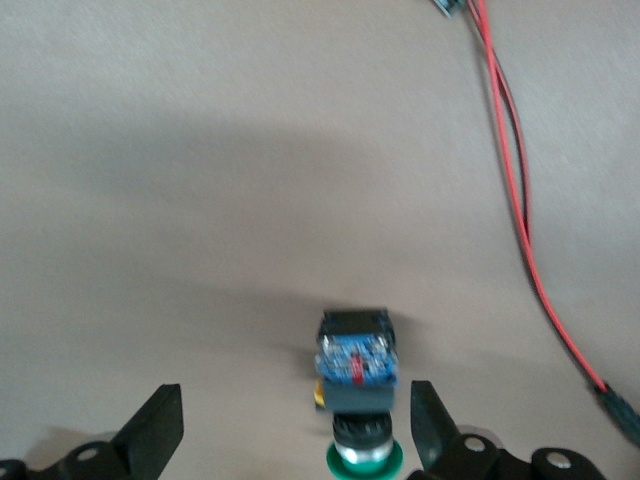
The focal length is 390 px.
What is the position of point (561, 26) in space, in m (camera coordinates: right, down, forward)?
(0.095, -0.087, 0.154)

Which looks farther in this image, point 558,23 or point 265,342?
point 265,342

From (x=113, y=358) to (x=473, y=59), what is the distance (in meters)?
0.234

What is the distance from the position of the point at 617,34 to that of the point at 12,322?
0.321 m

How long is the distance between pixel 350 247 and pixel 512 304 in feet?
0.272

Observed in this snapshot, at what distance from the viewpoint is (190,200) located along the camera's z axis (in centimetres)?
18.6

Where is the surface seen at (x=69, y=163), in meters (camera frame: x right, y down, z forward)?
(-0.123, -0.039, 0.186)

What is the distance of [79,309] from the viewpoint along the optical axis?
8.16 inches

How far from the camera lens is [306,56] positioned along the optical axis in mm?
165

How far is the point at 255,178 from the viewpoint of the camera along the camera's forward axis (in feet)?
0.593

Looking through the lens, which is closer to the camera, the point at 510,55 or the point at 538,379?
the point at 510,55

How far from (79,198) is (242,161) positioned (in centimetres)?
8.6

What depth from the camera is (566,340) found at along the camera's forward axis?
0.186 metres

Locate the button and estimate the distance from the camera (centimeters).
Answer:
[358, 386], 17.6 centimeters

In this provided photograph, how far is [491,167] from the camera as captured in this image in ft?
0.558

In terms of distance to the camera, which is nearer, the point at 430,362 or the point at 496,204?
the point at 496,204

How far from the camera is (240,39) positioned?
165 mm

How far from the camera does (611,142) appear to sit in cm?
16.3
